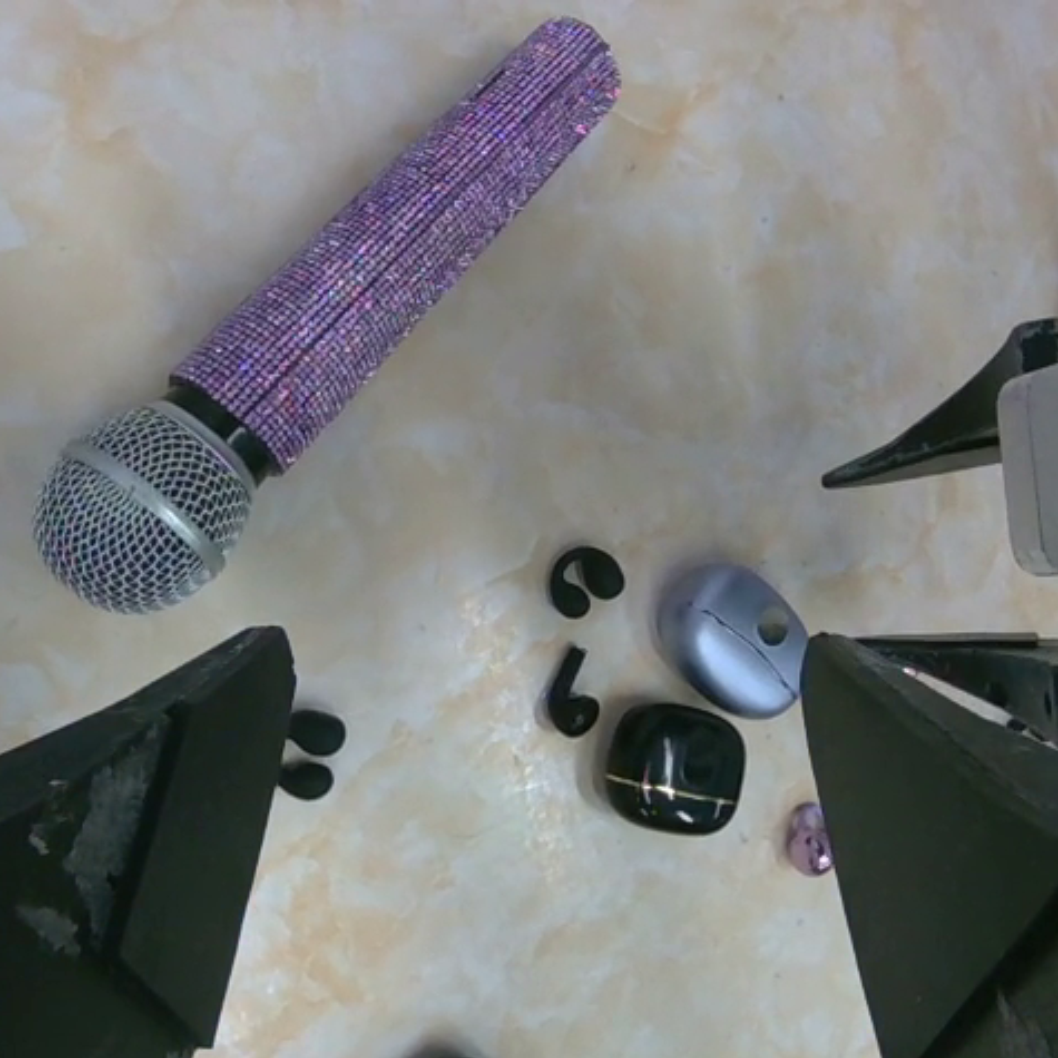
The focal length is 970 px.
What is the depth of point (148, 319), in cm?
28.5
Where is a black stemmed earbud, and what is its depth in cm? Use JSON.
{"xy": [591, 566], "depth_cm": 33.9}
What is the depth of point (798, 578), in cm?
39.2
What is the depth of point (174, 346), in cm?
28.8
